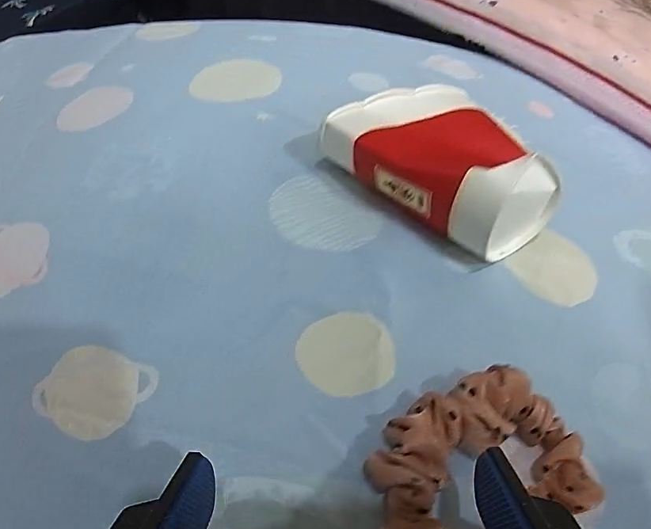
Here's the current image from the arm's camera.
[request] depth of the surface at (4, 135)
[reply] 236 millimetres.
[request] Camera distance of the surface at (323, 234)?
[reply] 198 millimetres.
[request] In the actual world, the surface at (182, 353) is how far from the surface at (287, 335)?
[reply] 36 millimetres.
